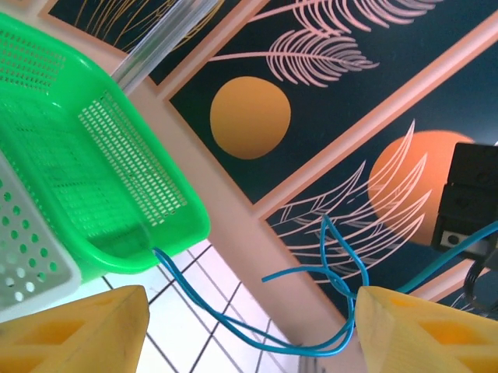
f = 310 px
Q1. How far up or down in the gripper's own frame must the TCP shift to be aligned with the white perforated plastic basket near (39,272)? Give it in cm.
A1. down 10.5 centimeters

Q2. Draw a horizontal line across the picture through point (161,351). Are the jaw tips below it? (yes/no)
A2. no

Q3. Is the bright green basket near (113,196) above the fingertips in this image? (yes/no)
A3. yes

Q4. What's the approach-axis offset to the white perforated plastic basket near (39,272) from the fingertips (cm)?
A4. 12.8 centimeters

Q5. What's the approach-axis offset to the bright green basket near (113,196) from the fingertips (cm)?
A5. 35.9 centimeters

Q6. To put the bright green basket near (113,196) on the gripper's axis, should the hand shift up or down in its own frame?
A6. down

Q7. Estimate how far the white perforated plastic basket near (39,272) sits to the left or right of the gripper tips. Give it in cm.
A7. left 17.7 centimeters

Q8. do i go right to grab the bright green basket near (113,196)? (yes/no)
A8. no

